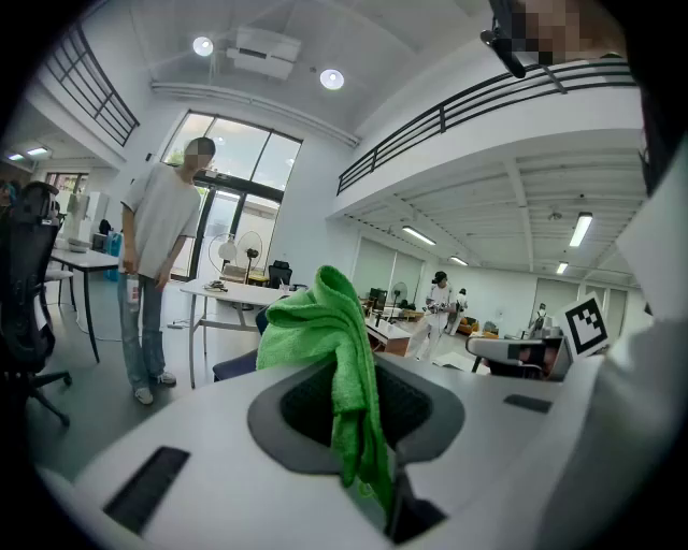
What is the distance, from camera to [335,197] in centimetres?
419.0

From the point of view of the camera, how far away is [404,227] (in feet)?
10.848

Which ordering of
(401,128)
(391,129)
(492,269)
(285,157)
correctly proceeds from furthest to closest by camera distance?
(492,269) > (285,157) > (391,129) > (401,128)

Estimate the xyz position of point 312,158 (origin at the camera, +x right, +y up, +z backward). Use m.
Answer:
(-0.939, 3.145, -3.784)

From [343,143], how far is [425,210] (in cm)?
331.7

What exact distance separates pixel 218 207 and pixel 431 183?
173.85 inches

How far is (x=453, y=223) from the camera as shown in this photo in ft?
10.273

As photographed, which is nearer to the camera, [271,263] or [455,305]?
[455,305]

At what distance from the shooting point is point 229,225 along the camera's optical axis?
3.284 meters

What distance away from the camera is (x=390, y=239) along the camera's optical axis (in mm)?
5358

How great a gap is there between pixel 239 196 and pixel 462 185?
4540mm

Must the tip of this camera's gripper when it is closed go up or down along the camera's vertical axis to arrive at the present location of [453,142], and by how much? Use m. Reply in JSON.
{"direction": "up", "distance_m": 1.463}

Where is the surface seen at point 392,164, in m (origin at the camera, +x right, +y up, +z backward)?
(0.675, 1.626, -2.085)

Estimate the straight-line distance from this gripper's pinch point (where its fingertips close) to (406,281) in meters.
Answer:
6.194

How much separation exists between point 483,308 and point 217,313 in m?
7.385

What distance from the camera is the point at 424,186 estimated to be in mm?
2196

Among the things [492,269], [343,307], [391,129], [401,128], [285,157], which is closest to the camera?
[343,307]

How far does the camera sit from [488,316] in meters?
4.476

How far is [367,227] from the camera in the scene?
15.680 feet

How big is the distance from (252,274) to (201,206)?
6.767ft

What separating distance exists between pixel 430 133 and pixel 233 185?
164.95 inches

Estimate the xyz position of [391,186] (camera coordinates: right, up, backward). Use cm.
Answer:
(63.2, 125.4, -209.0)

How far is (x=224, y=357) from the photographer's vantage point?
56.36 inches

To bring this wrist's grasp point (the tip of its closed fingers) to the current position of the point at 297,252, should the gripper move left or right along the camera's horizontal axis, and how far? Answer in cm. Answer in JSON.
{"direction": "left", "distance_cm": 125.4}

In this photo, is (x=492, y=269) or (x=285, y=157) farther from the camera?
(x=492, y=269)

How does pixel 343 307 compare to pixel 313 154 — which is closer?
pixel 343 307

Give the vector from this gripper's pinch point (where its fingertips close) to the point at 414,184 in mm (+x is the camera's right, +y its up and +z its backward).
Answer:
(881, 1254, -1787)
